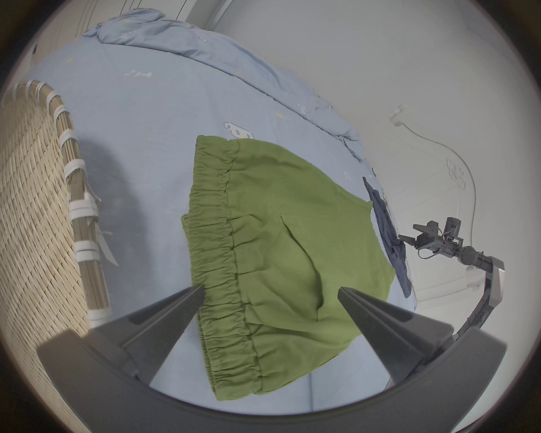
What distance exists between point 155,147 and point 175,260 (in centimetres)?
11.9

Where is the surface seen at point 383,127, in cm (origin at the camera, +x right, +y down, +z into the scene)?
(96.6, -76.2, 92.4)

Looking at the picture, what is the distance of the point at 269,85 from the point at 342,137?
52.0cm

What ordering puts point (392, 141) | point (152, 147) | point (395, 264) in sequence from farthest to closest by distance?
point (392, 141)
point (395, 264)
point (152, 147)

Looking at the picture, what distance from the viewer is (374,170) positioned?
989 millimetres

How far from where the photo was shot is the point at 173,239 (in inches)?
4.17

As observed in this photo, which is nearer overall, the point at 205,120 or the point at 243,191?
the point at 243,191

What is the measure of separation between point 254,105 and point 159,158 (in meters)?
0.266

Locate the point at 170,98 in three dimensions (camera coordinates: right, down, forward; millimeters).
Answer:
(-150, -176, 152)

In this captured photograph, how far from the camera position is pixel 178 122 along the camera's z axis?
14.9 centimetres

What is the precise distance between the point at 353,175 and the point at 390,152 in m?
0.759

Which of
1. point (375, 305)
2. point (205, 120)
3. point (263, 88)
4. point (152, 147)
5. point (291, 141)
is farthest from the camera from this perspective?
point (263, 88)

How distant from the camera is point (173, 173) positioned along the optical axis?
4.92 inches

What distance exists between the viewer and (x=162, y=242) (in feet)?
0.326

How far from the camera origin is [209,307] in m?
0.087

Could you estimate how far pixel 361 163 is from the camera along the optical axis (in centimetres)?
80.0

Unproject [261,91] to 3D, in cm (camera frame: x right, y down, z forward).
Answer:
(-2.6, -38.0, 35.9)

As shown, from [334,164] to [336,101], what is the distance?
4.814ft

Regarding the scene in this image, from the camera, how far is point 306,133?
394 millimetres

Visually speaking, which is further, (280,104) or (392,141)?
(392,141)

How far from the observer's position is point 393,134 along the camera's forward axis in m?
0.846

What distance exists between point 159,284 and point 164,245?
31 mm

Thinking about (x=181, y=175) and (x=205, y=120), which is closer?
(x=181, y=175)
